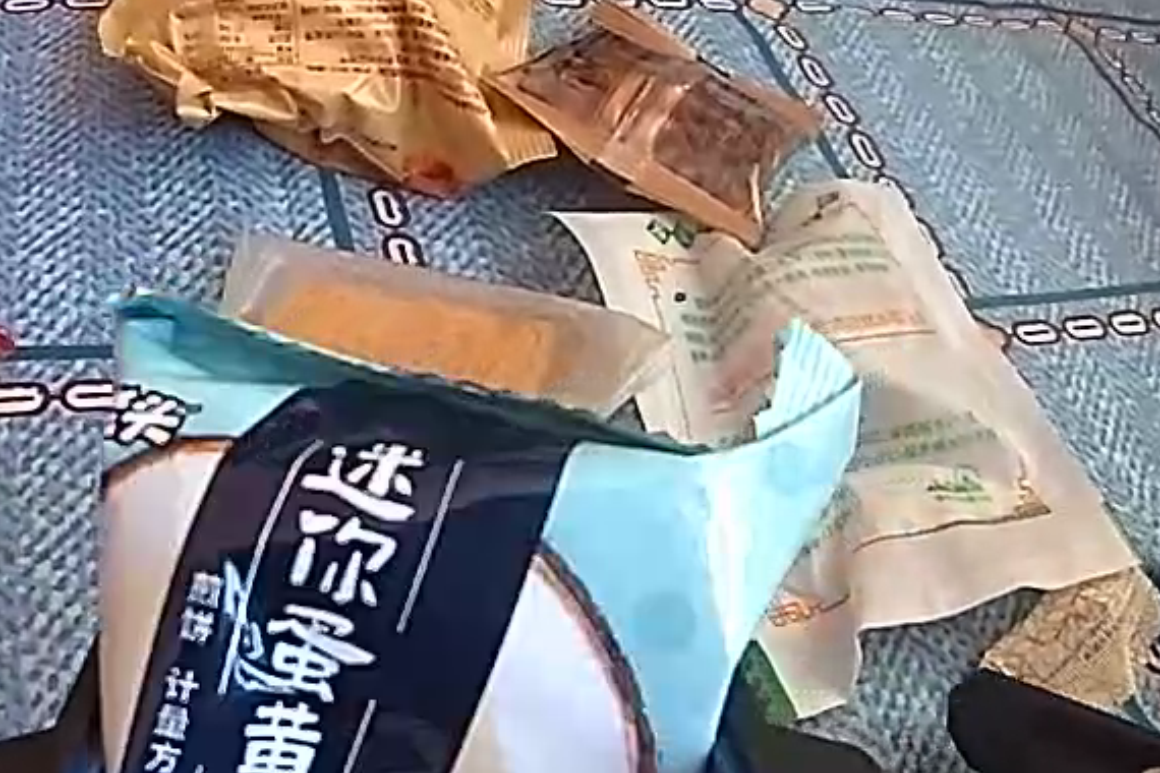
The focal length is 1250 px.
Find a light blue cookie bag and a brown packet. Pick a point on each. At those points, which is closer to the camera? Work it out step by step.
Light blue cookie bag: pixel (418, 639), depth ≈ 9.3 cm
Brown packet: pixel (621, 96), depth ≈ 26.1 cm
Compare the depths: 9.3 < 26.1
Closer to the camera: light blue cookie bag
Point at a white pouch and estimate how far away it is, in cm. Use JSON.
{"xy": [961, 501], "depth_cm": 21.2}
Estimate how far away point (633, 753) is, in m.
0.094
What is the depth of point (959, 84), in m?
0.329
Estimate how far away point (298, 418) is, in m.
0.101
